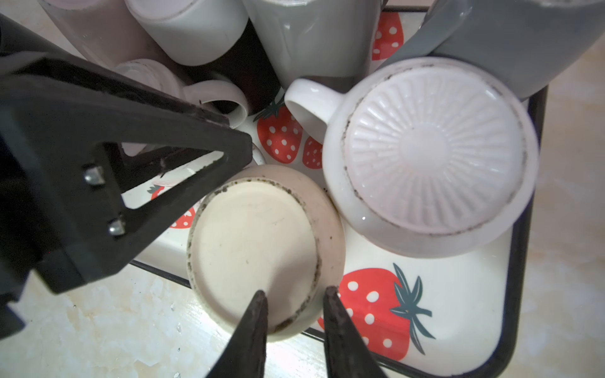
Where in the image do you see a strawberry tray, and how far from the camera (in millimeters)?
x=465, y=294, 158 millimetres
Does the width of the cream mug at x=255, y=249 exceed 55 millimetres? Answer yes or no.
yes
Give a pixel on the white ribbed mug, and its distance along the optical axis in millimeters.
x=432, y=147, 94 millimetres
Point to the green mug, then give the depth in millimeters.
can't see any green mug
